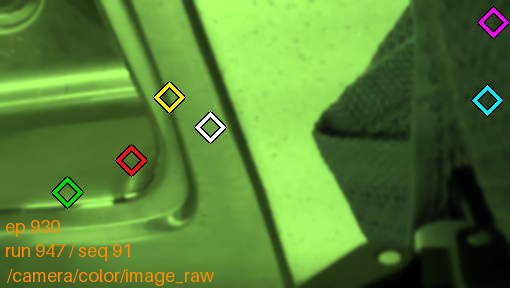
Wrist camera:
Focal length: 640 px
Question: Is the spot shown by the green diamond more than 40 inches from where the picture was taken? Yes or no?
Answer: No

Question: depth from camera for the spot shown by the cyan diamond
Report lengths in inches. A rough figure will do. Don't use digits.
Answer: Five inches

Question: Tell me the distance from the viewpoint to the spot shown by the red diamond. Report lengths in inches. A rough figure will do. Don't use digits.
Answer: Seventeen inches

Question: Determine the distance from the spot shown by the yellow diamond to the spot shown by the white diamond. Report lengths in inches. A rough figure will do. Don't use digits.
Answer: One inch

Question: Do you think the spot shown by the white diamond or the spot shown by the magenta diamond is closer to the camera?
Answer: The spot shown by the magenta diamond

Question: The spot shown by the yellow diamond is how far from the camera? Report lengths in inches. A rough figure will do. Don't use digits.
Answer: Thirteen inches

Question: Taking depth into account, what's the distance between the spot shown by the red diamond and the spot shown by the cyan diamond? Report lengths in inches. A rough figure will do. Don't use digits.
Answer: Thirteen inches

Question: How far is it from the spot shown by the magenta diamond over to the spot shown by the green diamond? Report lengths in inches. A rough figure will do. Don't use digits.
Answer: Fourteen inches

